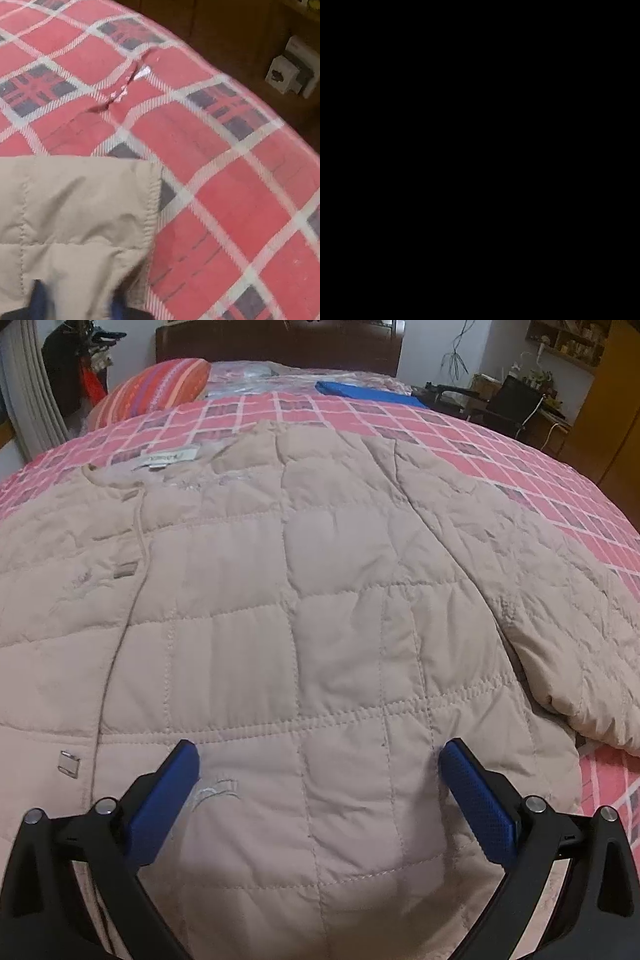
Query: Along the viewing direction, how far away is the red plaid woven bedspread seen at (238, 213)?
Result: Approximately 5.7 in.
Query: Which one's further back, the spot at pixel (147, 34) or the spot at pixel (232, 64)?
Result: The spot at pixel (232, 64).
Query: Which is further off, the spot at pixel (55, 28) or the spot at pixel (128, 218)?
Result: The spot at pixel (55, 28).
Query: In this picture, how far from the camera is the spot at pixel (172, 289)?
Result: Approximately 4.7 in.
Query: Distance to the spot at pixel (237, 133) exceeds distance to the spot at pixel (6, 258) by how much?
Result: Approximately 2.5 in.
